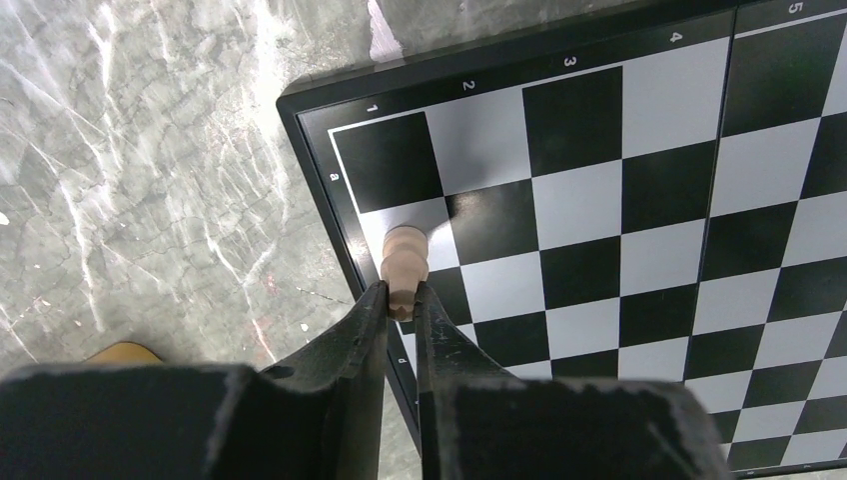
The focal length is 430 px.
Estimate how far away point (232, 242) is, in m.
0.18
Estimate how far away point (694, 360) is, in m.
0.20
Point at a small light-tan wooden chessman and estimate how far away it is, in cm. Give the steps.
Location: (404, 270)
Endpoints: (381, 274), (427, 274)
Span in pixels = 427 - 381 = 46 px
Actual span: about 1.6 cm
Distance from the camera = focal length * actual span / span in pixels = 430 * 1.6 / 46 = 15.0 cm
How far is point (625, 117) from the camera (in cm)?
14.1
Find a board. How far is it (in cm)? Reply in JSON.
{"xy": [612, 170], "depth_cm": 15.1}
